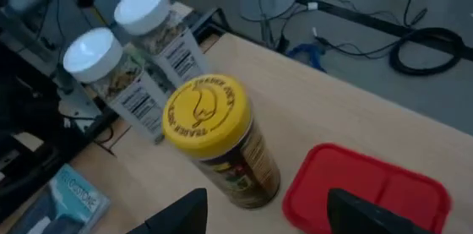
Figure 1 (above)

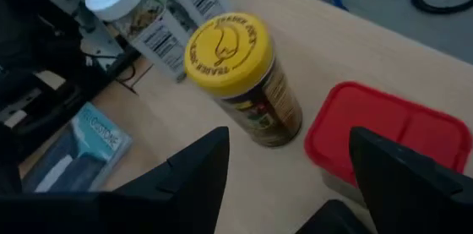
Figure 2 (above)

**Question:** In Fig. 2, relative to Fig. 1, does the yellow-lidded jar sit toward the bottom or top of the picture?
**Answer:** Top.

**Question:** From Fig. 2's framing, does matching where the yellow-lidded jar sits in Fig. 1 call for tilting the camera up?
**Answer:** Yes.

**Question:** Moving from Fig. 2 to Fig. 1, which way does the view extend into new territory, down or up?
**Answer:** Up.

